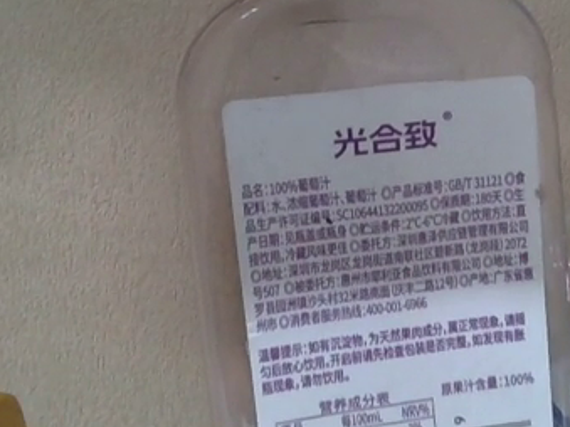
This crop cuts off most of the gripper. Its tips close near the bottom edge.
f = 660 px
sideways move to the white-capped bottle at <370, 247> = right: 0.009 meters
end effector approach distance the white-capped bottle at <370, 247> = 0.024 meters
vertical aim offset for the white-capped bottle at <370, 247>, gripper frame = up: 0.013 meters
